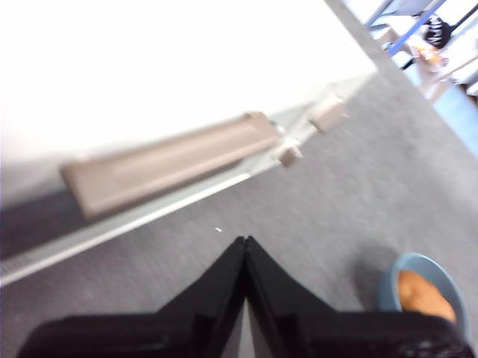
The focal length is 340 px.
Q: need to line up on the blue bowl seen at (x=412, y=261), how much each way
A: Right: 21.6 cm, down: 18.3 cm.
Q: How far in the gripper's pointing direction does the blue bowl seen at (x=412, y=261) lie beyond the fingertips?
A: Approx. 27.1 cm.
